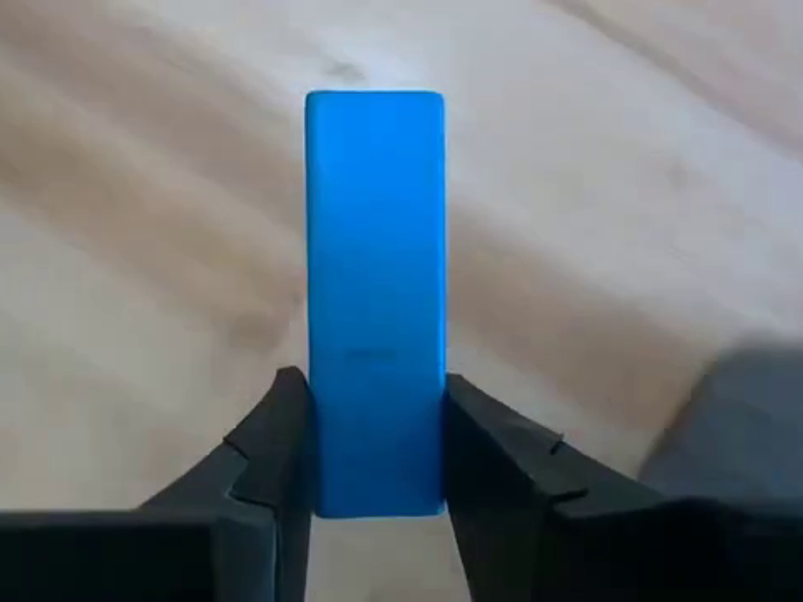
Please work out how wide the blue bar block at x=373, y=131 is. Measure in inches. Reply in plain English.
0.9 inches or so.
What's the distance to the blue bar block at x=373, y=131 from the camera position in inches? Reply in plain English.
About 3.7 inches.
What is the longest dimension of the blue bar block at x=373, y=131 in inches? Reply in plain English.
I'd say 2.9 inches.
